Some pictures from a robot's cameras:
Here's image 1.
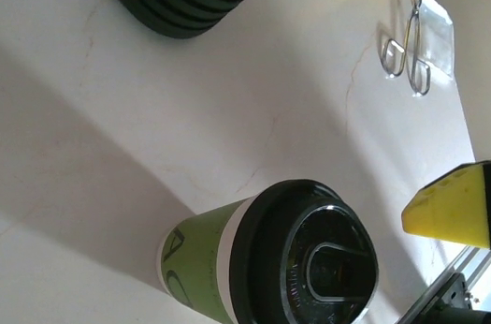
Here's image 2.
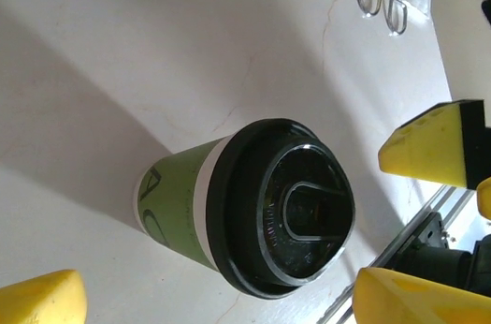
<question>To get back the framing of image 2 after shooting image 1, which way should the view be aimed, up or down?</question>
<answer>down</answer>
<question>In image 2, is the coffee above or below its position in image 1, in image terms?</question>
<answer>above</answer>
